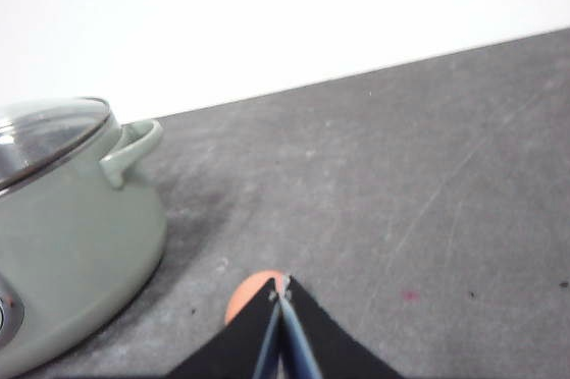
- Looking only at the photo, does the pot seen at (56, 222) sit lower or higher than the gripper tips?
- higher
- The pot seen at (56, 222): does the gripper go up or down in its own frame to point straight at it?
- down
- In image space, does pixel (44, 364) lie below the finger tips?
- yes
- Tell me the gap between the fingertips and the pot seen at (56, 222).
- 8.7 in
